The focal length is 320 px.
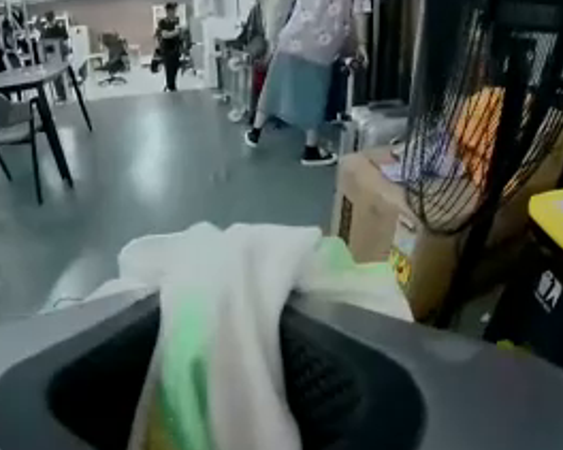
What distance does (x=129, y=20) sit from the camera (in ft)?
14.757

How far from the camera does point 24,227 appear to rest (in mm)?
1563

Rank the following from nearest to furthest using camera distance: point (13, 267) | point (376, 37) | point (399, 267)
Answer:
point (399, 267) < point (13, 267) < point (376, 37)

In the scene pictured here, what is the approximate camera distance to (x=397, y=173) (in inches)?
43.63

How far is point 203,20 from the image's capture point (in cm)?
418.3

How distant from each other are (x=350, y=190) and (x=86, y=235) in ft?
4.429

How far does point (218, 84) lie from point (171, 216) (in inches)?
133.28

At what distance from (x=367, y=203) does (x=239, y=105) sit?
2.523 metres

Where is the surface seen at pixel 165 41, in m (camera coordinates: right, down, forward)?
(-1.747, -2.800, 4.251)

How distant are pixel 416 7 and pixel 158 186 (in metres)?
1.983

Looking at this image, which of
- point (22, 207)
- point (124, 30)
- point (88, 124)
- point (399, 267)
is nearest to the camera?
point (399, 267)

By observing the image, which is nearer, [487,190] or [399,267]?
[487,190]

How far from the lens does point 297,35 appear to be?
1736 mm

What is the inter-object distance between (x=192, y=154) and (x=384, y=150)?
5.458 feet

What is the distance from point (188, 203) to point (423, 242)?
1.354 meters

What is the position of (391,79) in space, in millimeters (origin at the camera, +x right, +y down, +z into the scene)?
(785, -944, 2079)

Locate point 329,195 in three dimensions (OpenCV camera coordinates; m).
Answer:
(0.287, -0.172, 1.975)

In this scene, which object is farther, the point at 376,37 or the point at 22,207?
the point at 376,37

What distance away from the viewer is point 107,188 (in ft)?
6.504

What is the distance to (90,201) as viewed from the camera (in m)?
1.844

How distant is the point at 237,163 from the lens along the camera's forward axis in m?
2.346

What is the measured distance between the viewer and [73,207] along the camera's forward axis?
1.765m
